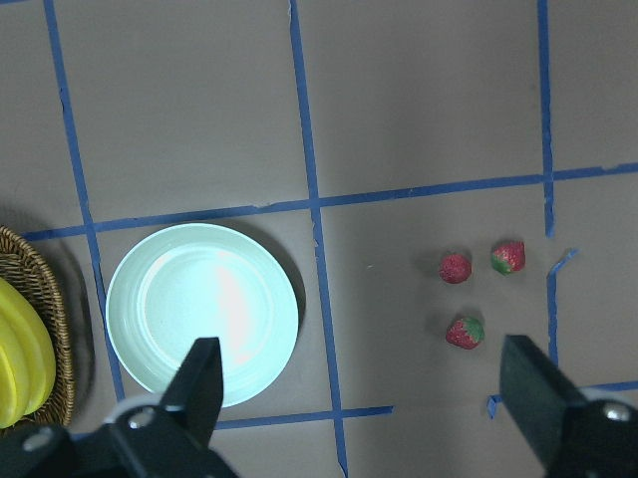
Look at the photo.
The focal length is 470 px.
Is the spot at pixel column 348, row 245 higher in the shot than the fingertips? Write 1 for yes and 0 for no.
1.
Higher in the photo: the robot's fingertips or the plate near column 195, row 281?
The plate near column 195, row 281.
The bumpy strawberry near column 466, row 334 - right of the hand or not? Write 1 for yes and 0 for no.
1
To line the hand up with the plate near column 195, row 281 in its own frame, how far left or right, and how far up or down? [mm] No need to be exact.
Left: 157mm, down: 75mm.
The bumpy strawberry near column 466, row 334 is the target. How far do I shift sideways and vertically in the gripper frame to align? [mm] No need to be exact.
Right: 122mm, down: 122mm.
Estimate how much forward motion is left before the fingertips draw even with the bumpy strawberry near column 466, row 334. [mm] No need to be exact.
About 295mm.
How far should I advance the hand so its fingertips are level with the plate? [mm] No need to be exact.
About 319mm.
